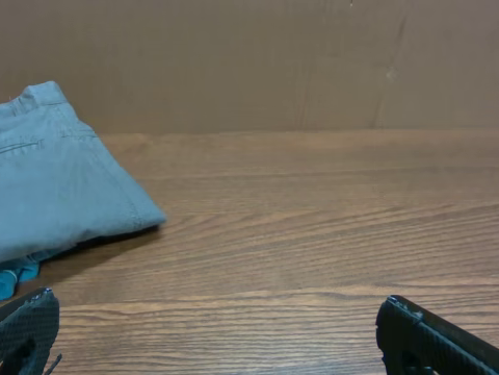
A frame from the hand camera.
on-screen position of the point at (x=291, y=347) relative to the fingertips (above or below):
below
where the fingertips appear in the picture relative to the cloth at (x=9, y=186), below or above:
below
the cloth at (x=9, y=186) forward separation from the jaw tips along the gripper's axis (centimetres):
20.7
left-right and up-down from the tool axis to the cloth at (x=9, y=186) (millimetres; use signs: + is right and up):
(-195, -63)
